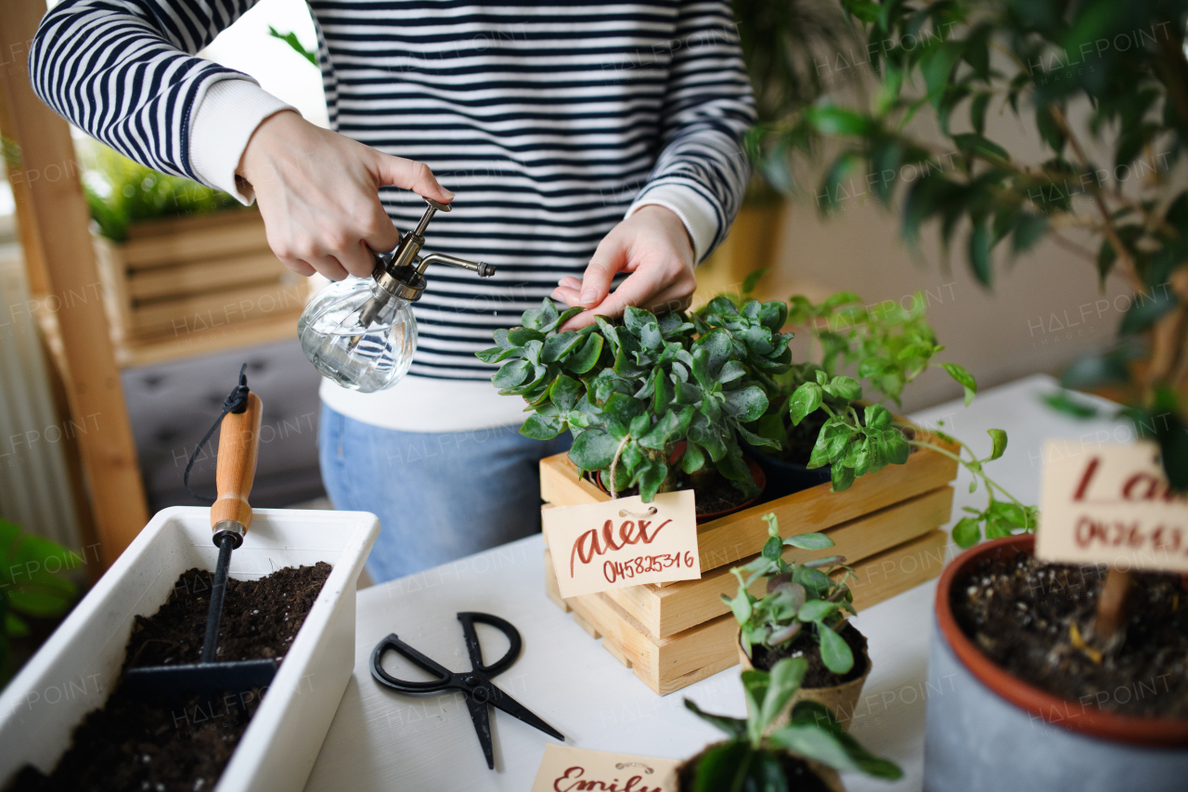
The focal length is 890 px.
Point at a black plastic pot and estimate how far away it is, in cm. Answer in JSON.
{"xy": [785, 474], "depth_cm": 61.2}
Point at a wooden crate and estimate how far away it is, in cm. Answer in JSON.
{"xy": [698, 609], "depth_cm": 54.7}
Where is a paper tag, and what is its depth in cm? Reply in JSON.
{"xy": [624, 542], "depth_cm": 53.5}
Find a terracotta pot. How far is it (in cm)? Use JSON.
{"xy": [724, 512], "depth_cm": 55.9}
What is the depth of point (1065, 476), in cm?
39.1
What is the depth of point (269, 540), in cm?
56.0
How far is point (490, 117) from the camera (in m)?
0.707
